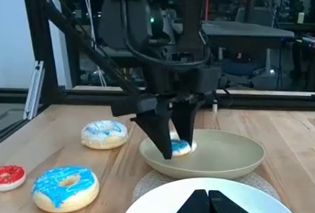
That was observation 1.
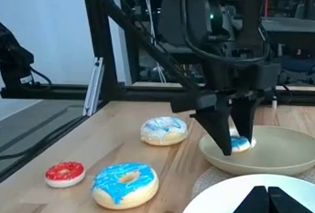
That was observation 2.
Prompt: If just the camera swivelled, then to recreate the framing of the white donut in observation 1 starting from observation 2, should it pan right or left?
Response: Right

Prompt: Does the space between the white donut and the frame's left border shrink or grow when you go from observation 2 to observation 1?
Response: Shrink

